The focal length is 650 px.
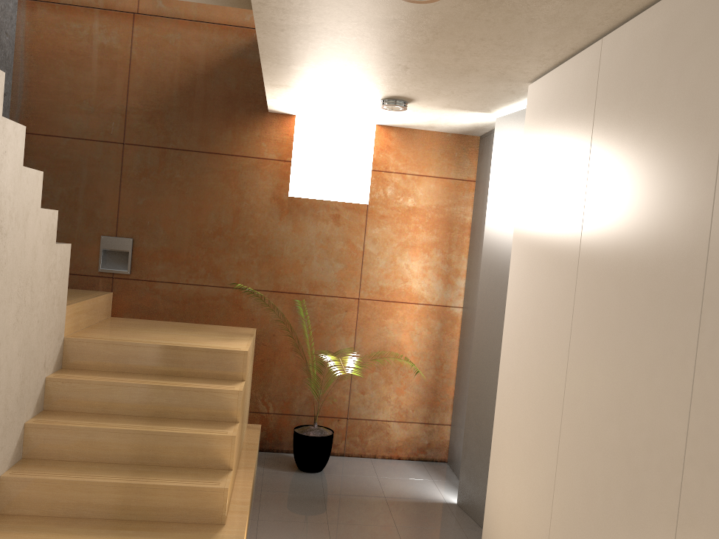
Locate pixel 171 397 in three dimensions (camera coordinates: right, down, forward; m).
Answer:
(-1.03, 0.70, 3.59)

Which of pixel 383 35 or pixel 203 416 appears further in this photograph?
pixel 203 416

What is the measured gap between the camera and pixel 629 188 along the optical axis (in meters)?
2.27

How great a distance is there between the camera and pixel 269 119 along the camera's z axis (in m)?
4.81

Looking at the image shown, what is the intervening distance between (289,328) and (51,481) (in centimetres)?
213

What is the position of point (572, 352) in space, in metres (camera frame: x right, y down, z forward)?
(0.84, 0.33, 2.59)

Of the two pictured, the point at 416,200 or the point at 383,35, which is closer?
the point at 383,35

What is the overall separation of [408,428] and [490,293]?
1.52 meters

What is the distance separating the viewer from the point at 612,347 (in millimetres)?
2281

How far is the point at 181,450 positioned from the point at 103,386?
59cm

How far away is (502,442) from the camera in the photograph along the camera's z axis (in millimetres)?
3274

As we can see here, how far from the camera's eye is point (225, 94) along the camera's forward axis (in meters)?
4.77

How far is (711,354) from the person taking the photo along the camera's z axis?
1755 millimetres

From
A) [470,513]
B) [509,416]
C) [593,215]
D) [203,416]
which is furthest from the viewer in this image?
[470,513]

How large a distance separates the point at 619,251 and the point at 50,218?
274 centimetres

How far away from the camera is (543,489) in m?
2.74

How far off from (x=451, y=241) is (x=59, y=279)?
2.76 metres

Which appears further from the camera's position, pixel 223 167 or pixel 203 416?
pixel 223 167

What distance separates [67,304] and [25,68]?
193cm

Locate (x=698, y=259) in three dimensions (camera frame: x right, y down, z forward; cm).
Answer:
(96, -3, 185)

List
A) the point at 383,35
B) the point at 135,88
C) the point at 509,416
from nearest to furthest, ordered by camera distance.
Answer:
the point at 383,35 → the point at 509,416 → the point at 135,88

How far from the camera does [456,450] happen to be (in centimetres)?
485

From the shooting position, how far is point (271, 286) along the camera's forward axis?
4.86 meters
